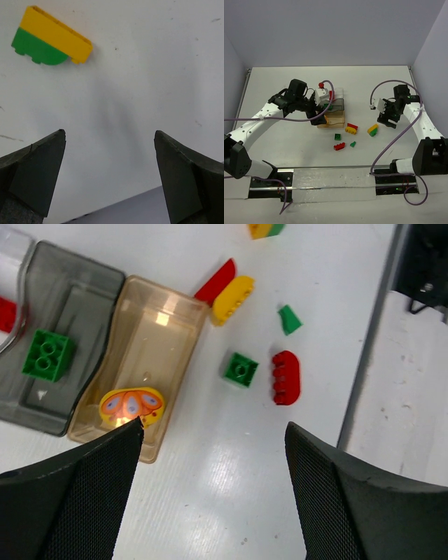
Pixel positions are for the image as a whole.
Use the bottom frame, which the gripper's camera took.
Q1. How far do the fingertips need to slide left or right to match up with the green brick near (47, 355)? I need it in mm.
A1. Something like 176 millimetres to the left.

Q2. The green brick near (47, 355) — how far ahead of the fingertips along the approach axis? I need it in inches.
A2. Approx. 4.9 inches.

